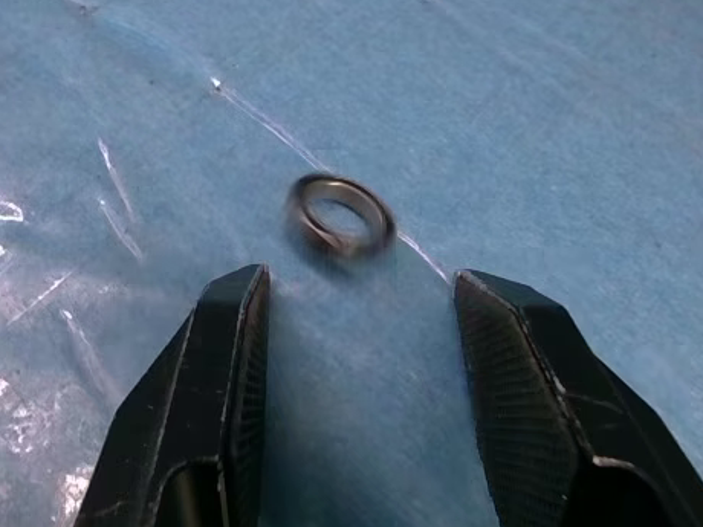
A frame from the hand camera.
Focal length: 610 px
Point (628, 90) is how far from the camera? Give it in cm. 15.0 cm
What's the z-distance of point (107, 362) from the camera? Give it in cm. 9.5 cm
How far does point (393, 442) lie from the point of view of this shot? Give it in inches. 3.8 in
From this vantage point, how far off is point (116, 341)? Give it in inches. 3.8 in
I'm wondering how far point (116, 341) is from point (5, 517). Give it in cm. 2.9 cm
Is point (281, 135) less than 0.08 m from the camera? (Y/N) N
